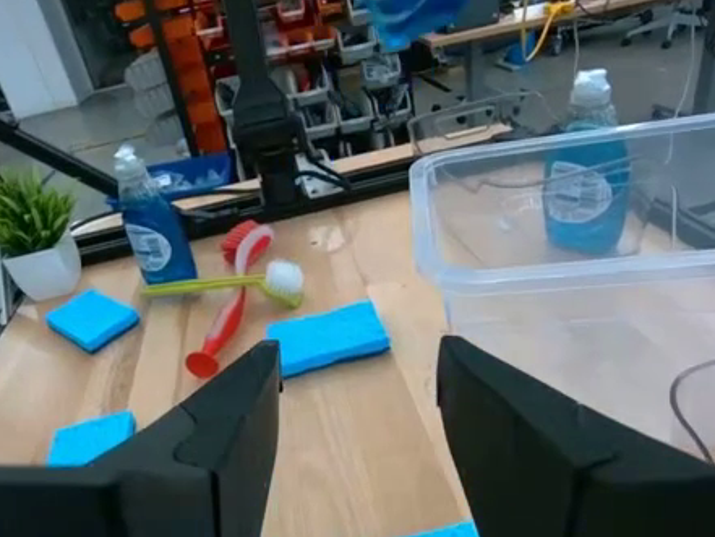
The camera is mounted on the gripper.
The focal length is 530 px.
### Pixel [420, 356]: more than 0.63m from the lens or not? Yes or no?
No

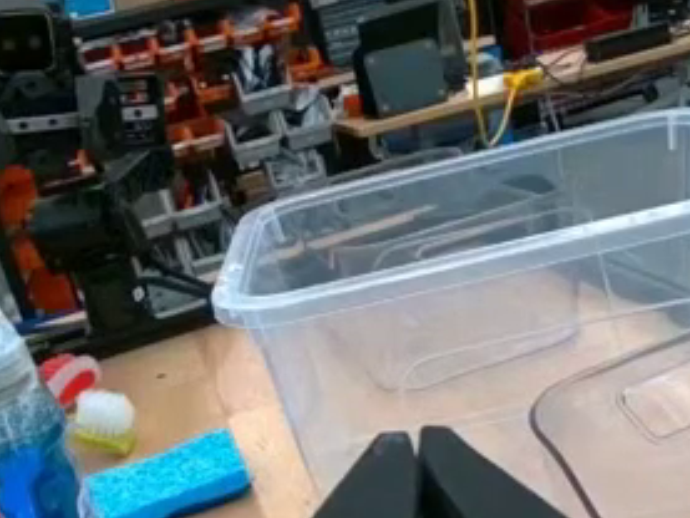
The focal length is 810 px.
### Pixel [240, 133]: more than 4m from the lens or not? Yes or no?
No

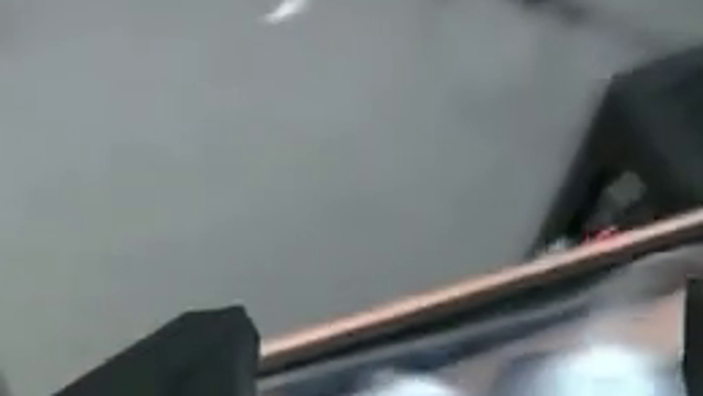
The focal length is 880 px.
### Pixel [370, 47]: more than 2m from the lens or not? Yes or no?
No

